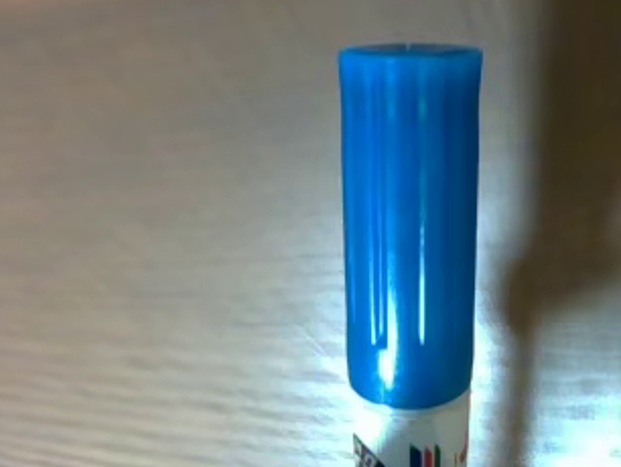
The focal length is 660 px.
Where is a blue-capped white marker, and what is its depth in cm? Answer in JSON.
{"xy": [408, 84], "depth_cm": 6.2}
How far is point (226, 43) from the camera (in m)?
0.113
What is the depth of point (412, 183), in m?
0.065
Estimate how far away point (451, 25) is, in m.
0.098
